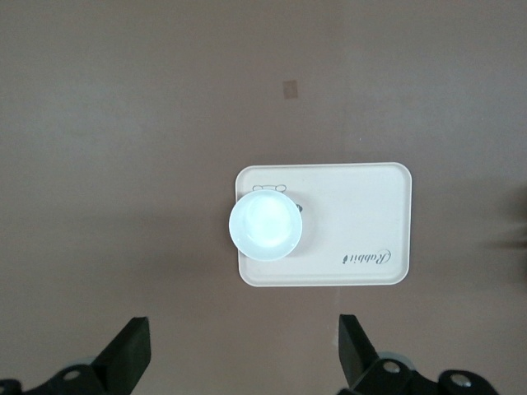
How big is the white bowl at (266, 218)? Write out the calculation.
Physical span ≈ 11.9 cm
Edge pixels: (229, 225), (301, 225)
Span in the image = 301 - 229 = 72 px
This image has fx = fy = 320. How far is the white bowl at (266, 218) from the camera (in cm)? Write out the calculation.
Distance from the camera = focal length × physical span / span in the image = 320 × 11.9 / 72 = 52.9 cm
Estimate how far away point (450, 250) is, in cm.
56.9
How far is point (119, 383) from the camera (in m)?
0.12
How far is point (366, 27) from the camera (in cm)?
52.3
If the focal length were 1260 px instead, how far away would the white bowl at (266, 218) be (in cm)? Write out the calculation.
Distance from the camera = focal length × physical span / span in the image = 1260 × 11.9 / 72 = 208.2 cm
